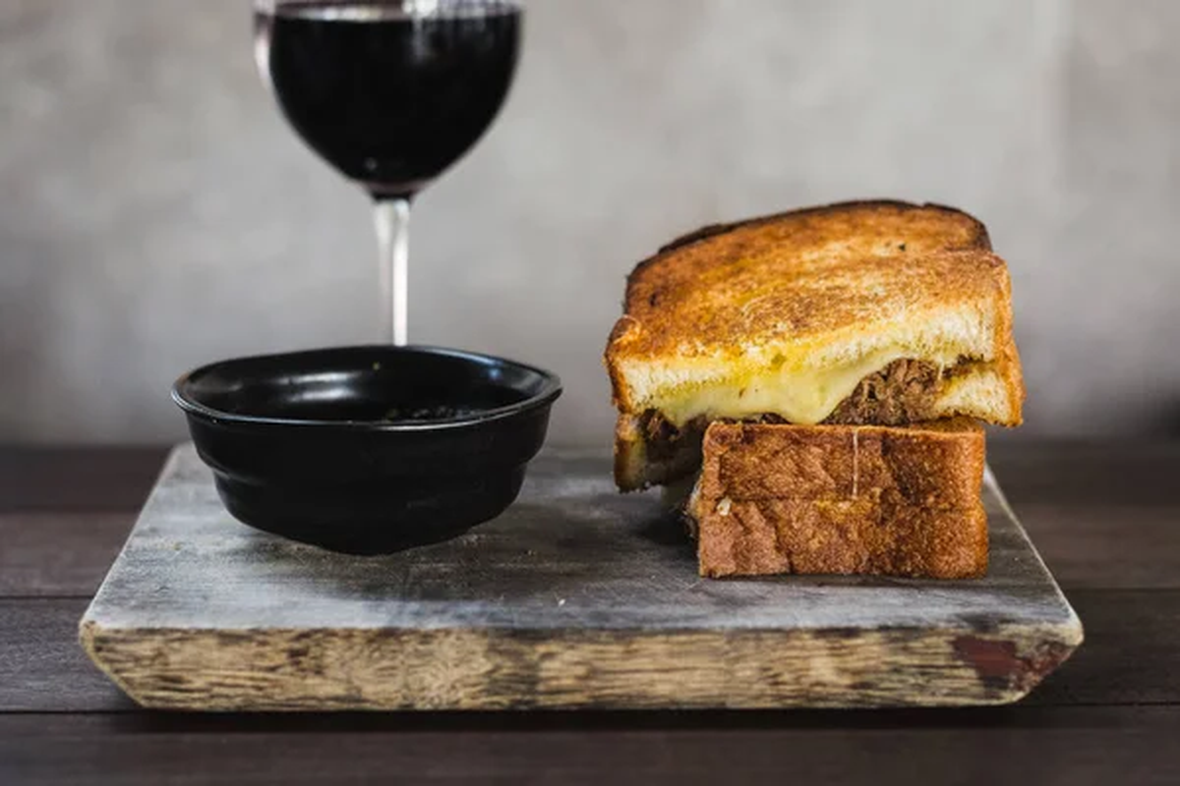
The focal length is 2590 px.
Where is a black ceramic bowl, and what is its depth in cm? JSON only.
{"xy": [366, 441], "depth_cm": 74.5}
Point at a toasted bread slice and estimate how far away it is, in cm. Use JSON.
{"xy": [819, 317], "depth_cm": 78.9}
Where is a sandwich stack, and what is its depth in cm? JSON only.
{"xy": [819, 390], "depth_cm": 78.0}
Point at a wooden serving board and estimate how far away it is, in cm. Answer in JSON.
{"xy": [545, 612], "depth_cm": 73.4}
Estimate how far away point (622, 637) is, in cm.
72.0
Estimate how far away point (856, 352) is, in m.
0.780
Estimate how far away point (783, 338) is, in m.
0.781
